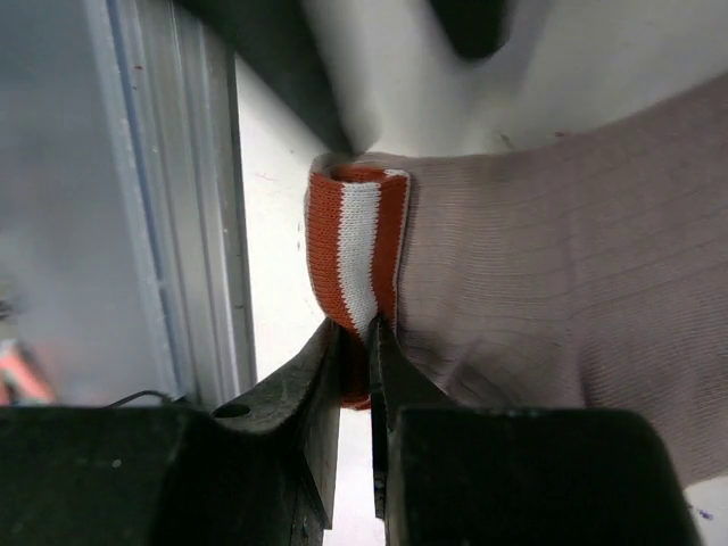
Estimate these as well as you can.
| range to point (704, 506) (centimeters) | 11.3 |
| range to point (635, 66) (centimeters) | 9.3 |
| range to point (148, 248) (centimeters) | 25.3 |
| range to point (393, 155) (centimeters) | 13.6 |
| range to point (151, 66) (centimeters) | 19.9 |
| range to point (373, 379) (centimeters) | 9.4 |
